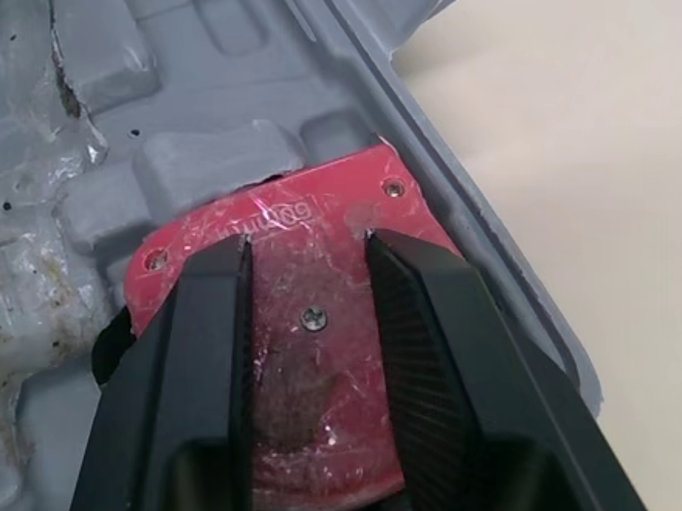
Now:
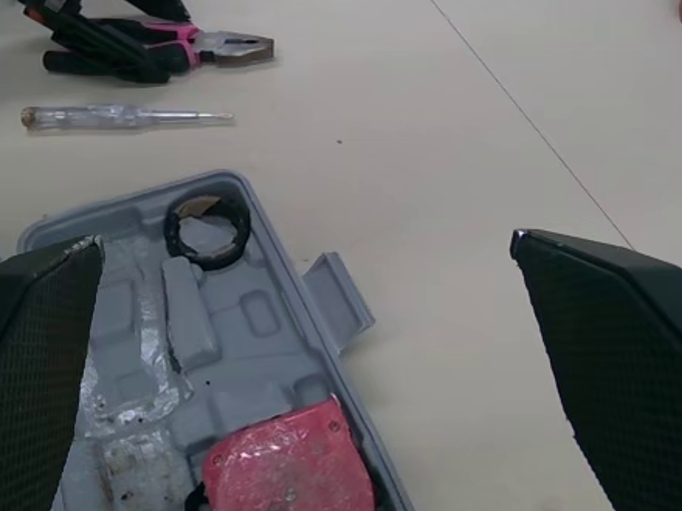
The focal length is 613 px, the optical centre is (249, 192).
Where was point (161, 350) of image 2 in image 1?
[46, 84]
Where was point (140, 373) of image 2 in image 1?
[7, 128]
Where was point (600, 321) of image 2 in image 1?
on the gripper
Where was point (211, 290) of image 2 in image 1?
out of view
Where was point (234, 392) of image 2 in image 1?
[187, 145]
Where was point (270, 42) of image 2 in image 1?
out of view
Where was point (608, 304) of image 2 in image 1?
on the gripper
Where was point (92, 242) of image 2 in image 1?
on the gripper
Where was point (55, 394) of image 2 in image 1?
on the gripper
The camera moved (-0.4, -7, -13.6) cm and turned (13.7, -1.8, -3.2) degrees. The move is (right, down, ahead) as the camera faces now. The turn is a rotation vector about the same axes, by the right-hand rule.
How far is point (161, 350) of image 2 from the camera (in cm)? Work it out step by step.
Same point in image 1: (46, 84)
Lens distortion: small
With the camera's turn undone = (46, 84) rotated by (-13.7, 1.8, 3.2) degrees = (72, 222)
Disparity in y = 222 − 350 = -128 px
Pixels from centre = 222 − 192 = 30 px
Depth = (focal length × move down − pixels from centre × move ahead) / disparity = (613 × (-7) − 30 × (-13.6)) / (-128) = (-4291 − (-408)) / (-128) = -3883 / (-128) = 30.3 cm
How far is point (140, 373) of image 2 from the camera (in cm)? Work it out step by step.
Same point in image 1: (7, 128)
Lens distortion: small
With the camera's turn undone = (7, 128) rotated by (-13.7, 1.8, 3.2) degrees = (29, 262)
Disparity in x = 29 − 140 = -111 px
Pixels from centre = 29 − 249 = -220 px
Depth = (focal length × move right − pixels from centre × move ahead) / disparity = (613 × (-0.4) − (-220) × (-13.6)) / (-111) = (-245.2 − 2992) / (-111) = -3237.2 / (-111) = 29.2 cm
